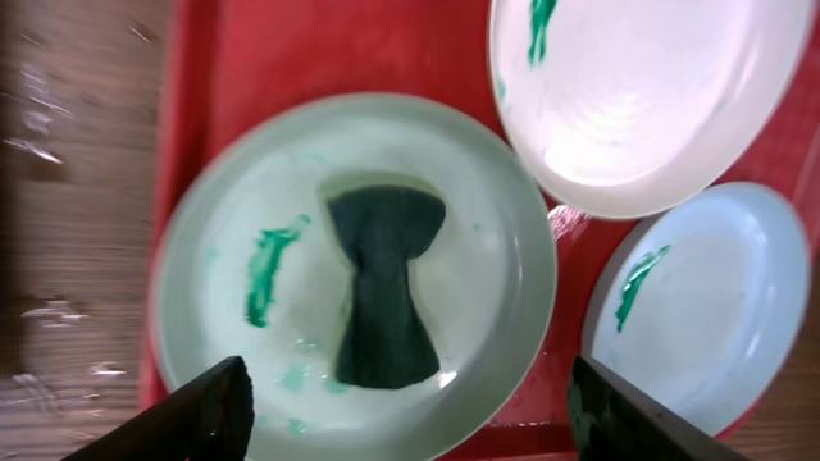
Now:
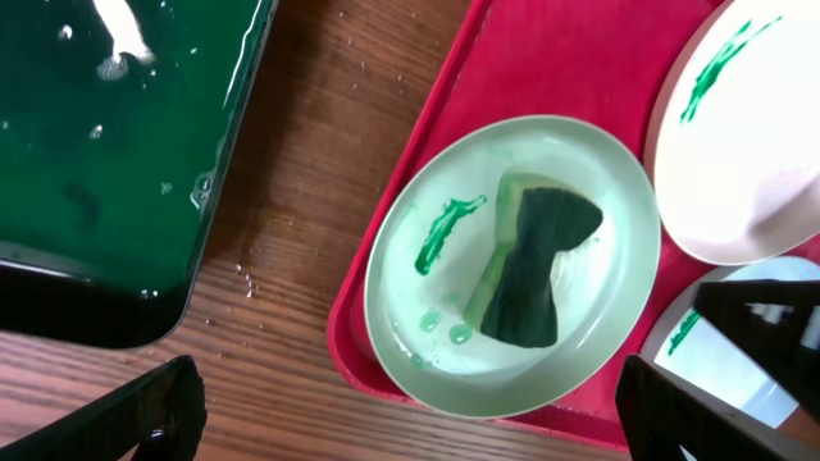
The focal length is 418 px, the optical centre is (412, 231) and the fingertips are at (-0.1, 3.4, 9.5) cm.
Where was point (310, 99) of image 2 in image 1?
[26, 157]
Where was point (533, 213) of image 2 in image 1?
[351, 224]
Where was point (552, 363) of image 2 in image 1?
[470, 383]
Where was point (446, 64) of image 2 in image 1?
[176, 64]
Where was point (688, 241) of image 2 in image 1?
[592, 200]
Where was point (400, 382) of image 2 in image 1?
out of view
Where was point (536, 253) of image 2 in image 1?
[373, 270]
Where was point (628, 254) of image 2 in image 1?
[518, 235]
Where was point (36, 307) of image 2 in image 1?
out of view
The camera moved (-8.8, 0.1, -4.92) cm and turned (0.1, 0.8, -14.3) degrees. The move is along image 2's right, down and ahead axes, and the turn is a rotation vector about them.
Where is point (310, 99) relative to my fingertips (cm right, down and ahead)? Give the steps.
Match in image 1: (26, 157)
Lens distortion: small
With the camera's turn undone = (26, 157) rotated by (-0.1, -0.8, 14.3) degrees = (46, 62)
Shift in x = 46 − 310 = -264 px
Pixels from centre = 46 − 412 = -366 px
Depth = (focal length × move right − pixels from centre × move ahead) / shift = (418 × (-8.8) − (-366) × (-4.92)) / (-264) = (-3678.4 − 1800.72) / (-264) = -5479.12 / (-264) = 20.8 cm
Right of the camera = (x − centre x) × depth / focal length = (310 − 412) × 20.8 / 418 = -5.1 cm
Down from the camera = (y − centre y) × depth / focal length = (99 − 231) × 20.8 / 418 = -6.6 cm
From the fingertips = (right, down, depth) − fingertips = (-5.1, -6.6, 20.8) − (-0.1, 3.4, 9.5) = (-5.0, -10.0, 11.3) cm
Between the fingers? no
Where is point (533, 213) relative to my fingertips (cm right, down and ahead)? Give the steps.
Match in image 1: (351, 224)
Lens distortion: small
With the camera's turn undone = (351, 224) rotated by (-0.1, -0.8, 14.3) degrees = (349, 209)
Shift in x = 349 − 533 = -184 px
Pixels from centre = 349 − 412 = -63 px
Depth = (focal length × move right − pixels from centre × move ahead) / shift = (418 × (-8.8) − (-63) × (-4.92)) / (-184) = (-3678.4 − 309.96) / (-184) = -3988.36 / (-184) = 21.7 cm
Right of the camera = (x − centre x) × depth / focal length = (533 − 412) × 21.7 / 418 = 6.3 cm
Down from the camera = (y − centre y) × depth / focal length = (213 − 231) × 21.7 / 418 = -0.9 cm
From the fingertips = (right, down, depth) − fingertips = (6.3, -0.9, 21.7) − (-0.1, 3.4, 9.5) = (6.4, -4.3, 12.2) cm
Between the fingers? no
